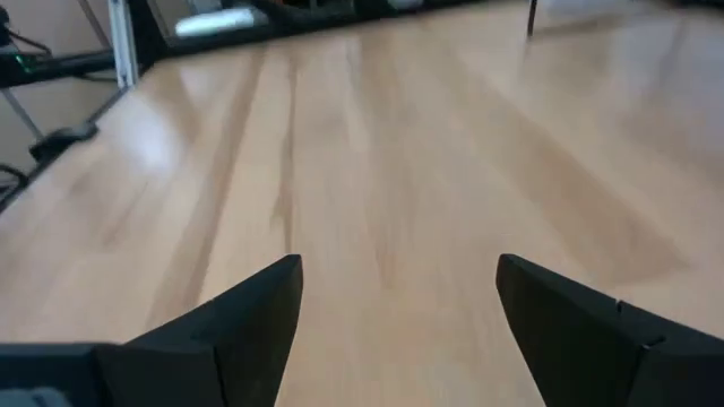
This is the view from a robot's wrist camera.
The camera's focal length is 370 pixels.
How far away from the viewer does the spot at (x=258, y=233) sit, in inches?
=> 8.8
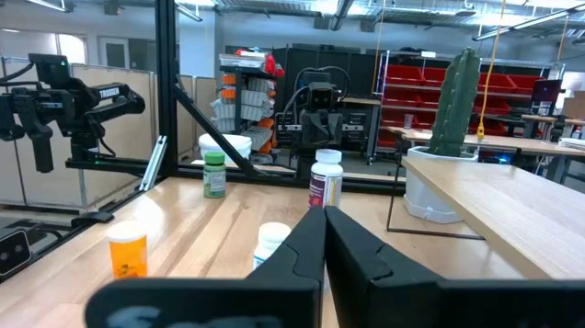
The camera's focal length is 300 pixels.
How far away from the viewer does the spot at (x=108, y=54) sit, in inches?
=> 163.1
